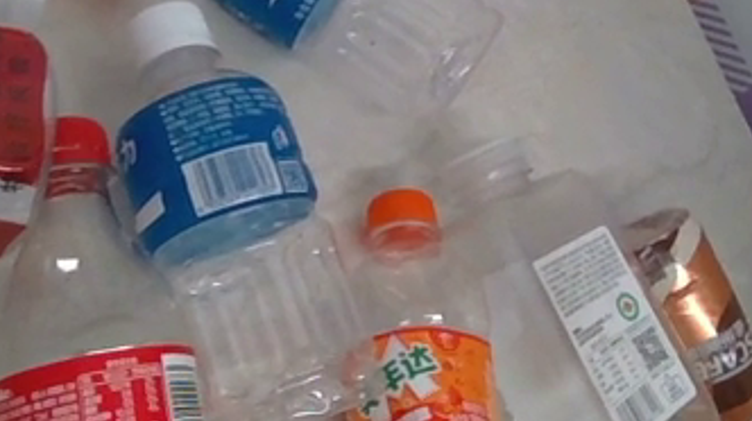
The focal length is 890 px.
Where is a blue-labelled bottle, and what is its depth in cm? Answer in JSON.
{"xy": [214, 168], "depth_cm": 29.2}
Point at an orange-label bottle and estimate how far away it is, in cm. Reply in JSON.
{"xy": [429, 388], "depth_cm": 31.1}
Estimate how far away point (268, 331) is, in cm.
28.8
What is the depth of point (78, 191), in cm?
28.0
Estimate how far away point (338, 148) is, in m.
0.41
